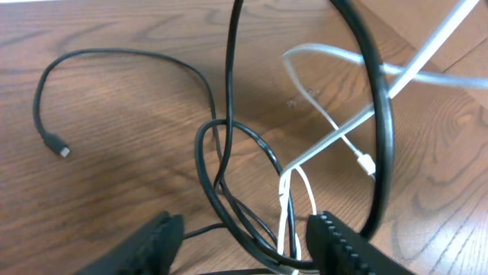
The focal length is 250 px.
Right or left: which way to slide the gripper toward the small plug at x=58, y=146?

I'm going with left.

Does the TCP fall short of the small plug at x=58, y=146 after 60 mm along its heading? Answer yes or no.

Yes

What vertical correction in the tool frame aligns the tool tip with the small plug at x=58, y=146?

It's 46 mm down.

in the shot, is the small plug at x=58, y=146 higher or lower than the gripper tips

In the shot, the small plug at x=58, y=146 appears higher than the gripper tips.

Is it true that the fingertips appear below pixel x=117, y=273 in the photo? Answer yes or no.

No.

